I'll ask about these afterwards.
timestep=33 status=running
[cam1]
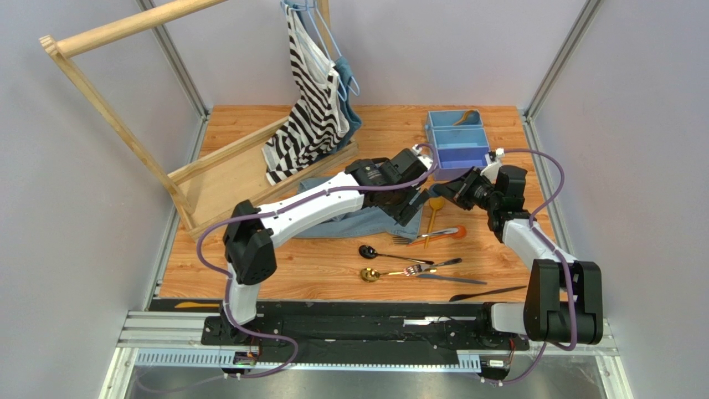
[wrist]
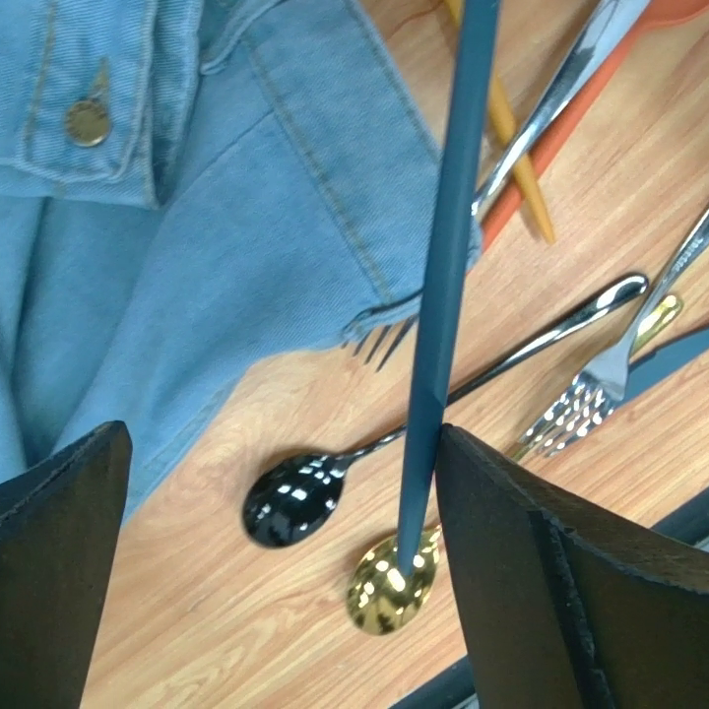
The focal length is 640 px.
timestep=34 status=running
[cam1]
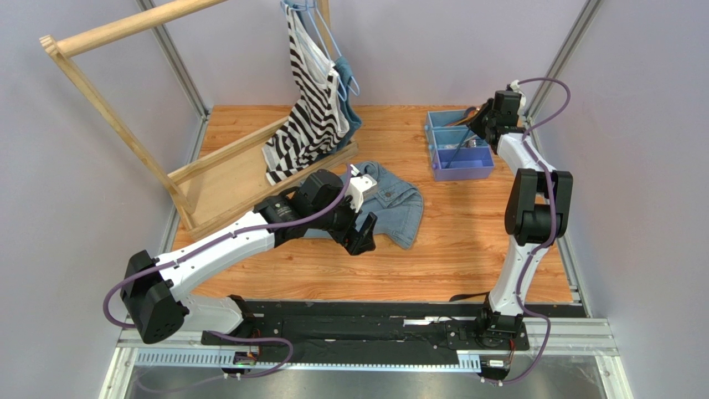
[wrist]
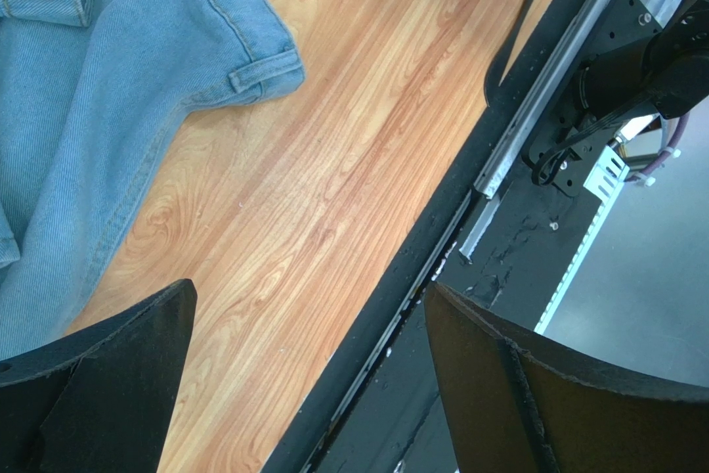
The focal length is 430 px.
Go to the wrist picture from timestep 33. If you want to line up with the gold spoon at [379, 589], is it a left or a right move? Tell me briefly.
right

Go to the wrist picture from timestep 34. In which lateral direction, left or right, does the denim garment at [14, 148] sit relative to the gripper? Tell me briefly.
Confirmed: left.

